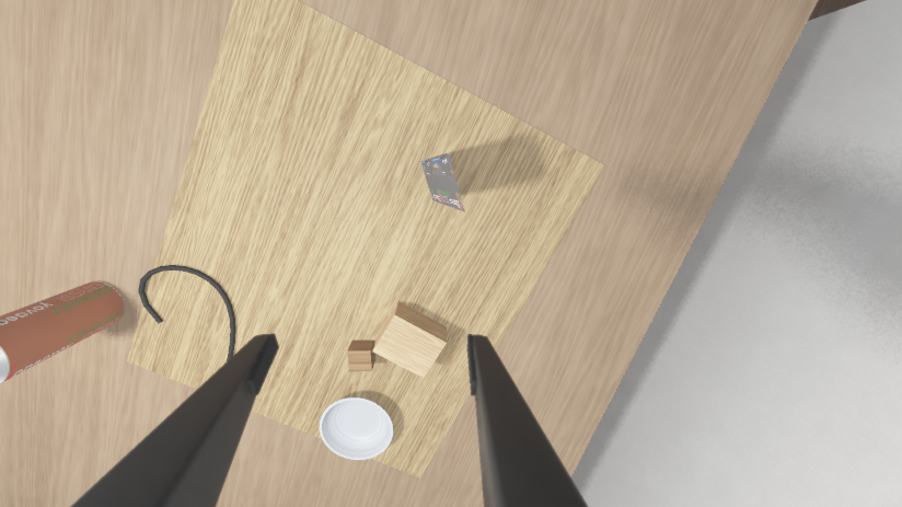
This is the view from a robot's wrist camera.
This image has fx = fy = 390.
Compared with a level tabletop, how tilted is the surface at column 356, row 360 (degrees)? 0°
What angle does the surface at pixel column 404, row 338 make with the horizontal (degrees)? 0°
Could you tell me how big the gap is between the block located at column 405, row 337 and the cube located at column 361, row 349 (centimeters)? 0.8 cm
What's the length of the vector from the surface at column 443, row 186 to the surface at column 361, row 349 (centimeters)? 21.6 cm
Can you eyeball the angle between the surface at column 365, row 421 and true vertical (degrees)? 90°
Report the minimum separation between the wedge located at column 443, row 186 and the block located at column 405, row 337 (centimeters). 12.2 cm
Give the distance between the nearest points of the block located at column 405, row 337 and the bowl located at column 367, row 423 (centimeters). 6.8 cm
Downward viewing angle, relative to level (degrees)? 75°
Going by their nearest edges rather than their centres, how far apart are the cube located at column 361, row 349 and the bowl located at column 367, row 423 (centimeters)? 3.7 cm
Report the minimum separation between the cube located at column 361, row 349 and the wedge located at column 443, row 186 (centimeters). 17.9 cm
